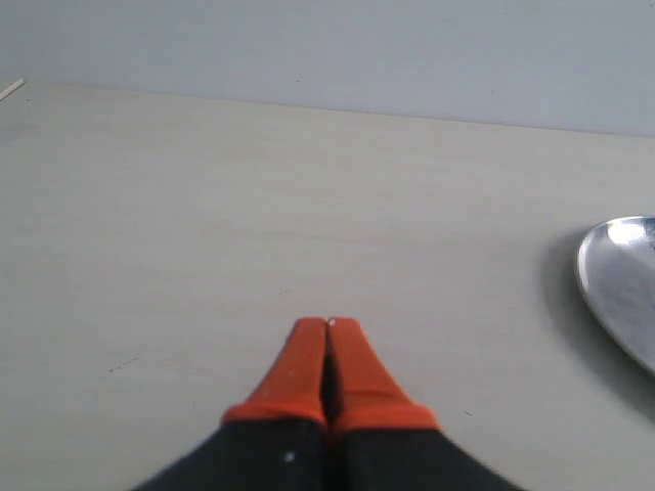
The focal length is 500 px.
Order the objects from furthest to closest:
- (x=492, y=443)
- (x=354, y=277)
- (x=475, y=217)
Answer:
(x=475, y=217) → (x=354, y=277) → (x=492, y=443)

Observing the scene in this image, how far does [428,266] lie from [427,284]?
24mm

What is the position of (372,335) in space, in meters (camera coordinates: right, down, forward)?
(0.032, 0.079, 0.354)

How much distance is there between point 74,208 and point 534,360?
389 mm

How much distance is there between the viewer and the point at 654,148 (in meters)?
0.655

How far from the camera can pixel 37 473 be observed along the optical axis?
0.851ft

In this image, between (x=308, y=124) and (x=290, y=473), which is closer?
(x=290, y=473)

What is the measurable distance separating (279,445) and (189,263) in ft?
1.128

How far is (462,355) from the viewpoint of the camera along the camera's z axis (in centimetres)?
34.7

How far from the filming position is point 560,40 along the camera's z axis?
613mm

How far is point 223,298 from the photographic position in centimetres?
36.9

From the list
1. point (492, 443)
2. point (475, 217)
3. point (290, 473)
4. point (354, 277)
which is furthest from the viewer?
point (475, 217)

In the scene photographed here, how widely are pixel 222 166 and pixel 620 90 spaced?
0.513 m

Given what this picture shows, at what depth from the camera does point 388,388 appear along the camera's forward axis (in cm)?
8.6

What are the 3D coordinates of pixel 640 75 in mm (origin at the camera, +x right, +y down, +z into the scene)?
(395, -185, 639)

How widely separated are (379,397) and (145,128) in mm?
552

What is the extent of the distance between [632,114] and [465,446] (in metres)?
0.568

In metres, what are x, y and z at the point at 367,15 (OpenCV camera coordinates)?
(0.049, -0.243, 0.595)

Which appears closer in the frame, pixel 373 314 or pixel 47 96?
pixel 373 314

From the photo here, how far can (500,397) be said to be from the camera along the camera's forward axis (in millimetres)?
322

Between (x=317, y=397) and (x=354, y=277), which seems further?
(x=354, y=277)

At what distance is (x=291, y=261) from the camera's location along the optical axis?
410mm

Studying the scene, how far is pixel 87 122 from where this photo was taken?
57.2 cm
